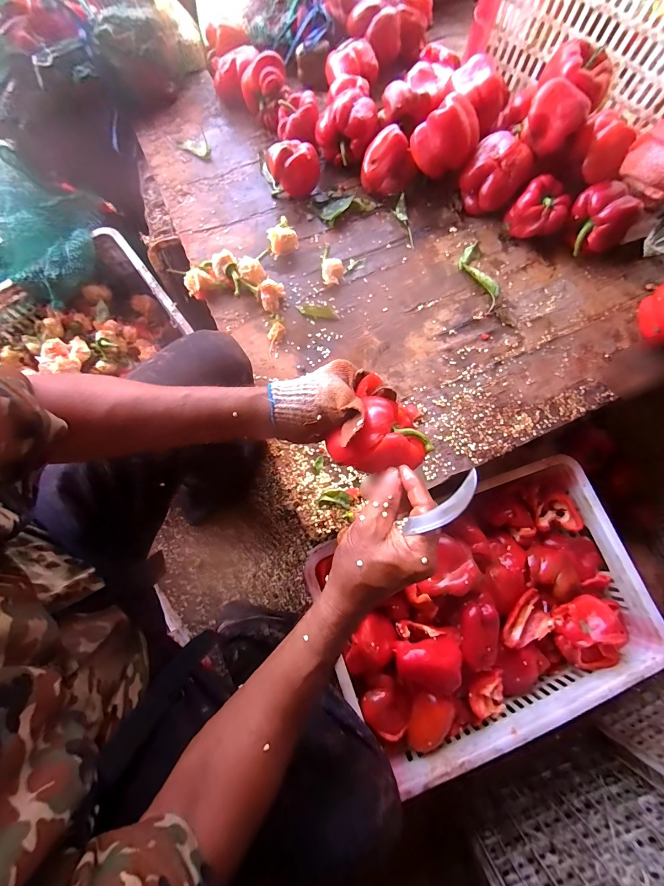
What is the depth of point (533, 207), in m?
0.574
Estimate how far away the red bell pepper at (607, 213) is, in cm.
60.4
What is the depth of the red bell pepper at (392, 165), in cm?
62.6
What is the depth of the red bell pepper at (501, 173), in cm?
61.3
